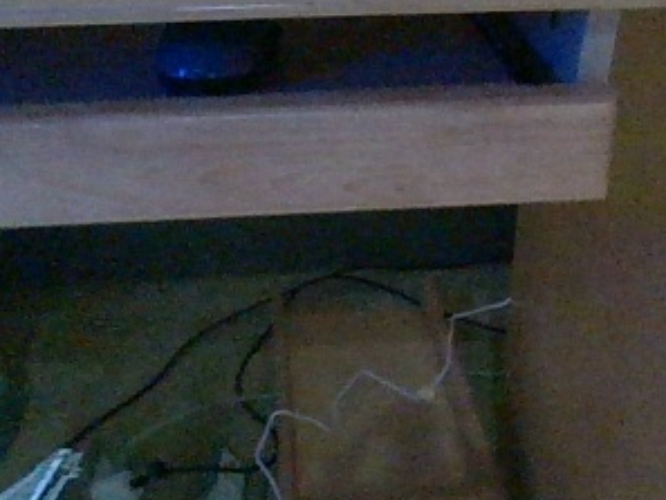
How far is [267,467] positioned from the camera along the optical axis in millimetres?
1133

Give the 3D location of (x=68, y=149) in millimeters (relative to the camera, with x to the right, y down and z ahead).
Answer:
(-104, -40, 360)

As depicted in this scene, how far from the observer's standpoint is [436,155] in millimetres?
366

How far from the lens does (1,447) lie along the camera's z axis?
1193 mm

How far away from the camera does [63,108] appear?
359mm

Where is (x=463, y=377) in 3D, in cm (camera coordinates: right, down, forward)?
(17.6, 17.3, 119.5)

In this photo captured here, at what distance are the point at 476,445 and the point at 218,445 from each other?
1.140 feet

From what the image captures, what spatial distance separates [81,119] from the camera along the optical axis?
0.36m

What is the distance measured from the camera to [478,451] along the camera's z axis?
3.504 ft

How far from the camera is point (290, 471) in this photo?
1.05 meters

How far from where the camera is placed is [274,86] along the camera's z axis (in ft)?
1.24

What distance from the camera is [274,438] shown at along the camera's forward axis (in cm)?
118.3

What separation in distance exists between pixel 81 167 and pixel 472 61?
0.17 m

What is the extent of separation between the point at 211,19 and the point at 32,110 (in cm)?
7.9

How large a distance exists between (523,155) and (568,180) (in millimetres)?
22

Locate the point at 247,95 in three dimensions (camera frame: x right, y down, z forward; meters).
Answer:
(-0.034, -0.063, 0.370)
